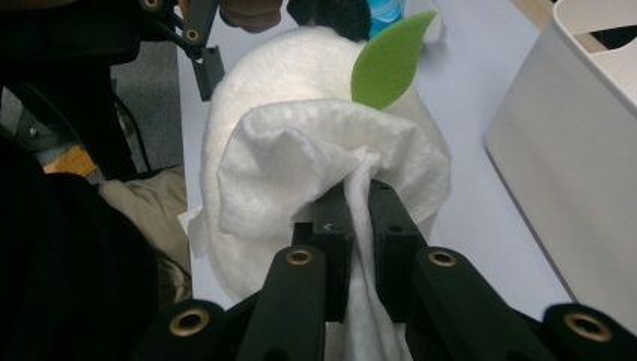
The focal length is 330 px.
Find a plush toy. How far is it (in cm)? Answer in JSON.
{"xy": [322, 122], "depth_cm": 9.6}
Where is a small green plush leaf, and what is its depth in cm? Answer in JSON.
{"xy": [385, 63], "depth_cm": 9.6}
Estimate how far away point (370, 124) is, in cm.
9.8
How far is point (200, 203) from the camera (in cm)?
31.9
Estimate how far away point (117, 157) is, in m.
0.584
